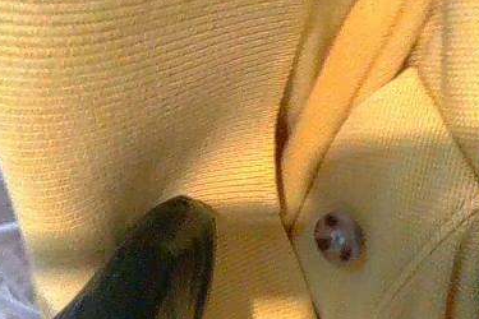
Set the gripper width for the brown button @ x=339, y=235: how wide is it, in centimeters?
1.0cm

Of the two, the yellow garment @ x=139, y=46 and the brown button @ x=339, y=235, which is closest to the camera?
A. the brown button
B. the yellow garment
B.

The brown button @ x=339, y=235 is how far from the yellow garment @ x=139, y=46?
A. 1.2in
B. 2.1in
B.

